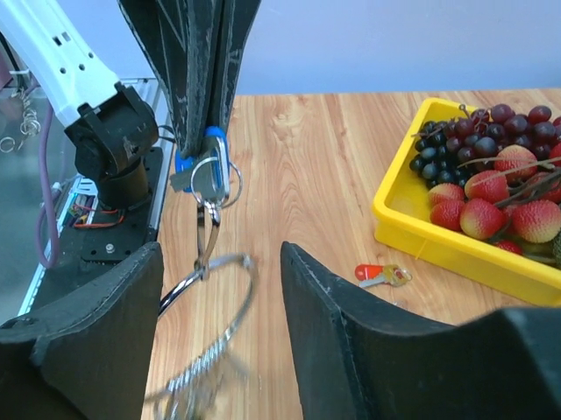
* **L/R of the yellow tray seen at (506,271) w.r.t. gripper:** right
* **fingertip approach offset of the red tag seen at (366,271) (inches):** 5.0
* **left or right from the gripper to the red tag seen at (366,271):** right
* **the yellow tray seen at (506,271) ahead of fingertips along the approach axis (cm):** 10.1
